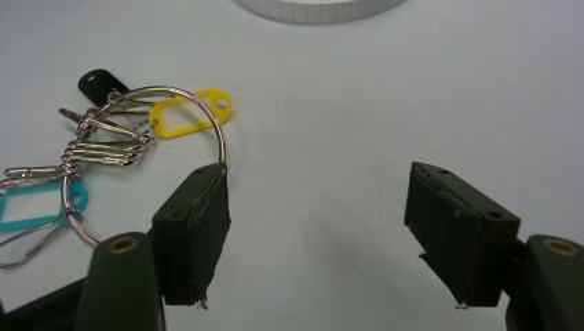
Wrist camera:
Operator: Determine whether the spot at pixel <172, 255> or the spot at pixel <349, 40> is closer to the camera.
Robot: Pretty sure it's the spot at pixel <172, 255>.
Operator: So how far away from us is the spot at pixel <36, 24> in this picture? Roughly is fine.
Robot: Roughly 239 mm from the viewpoint.
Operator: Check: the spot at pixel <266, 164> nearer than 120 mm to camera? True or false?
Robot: False
